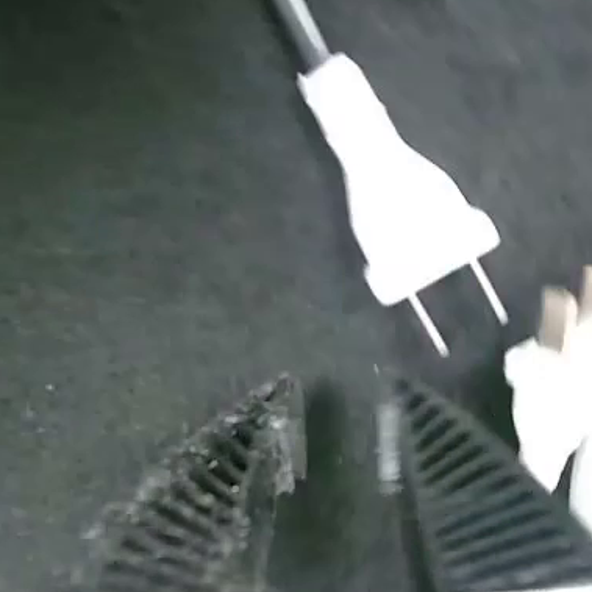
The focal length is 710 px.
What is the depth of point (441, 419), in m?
0.11
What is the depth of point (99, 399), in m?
0.13
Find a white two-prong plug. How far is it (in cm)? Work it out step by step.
Position in the image: (417, 228)
Edges: (357, 239), (439, 167)
Size in the image = √((439 - 357)² + (239 - 167)²) = 109 px
Physical size ≈ 1.9 cm
Distance = focal length × physical size / size in the image = 710 × 1.9 / 109 = 12.4 cm
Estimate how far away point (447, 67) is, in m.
0.12
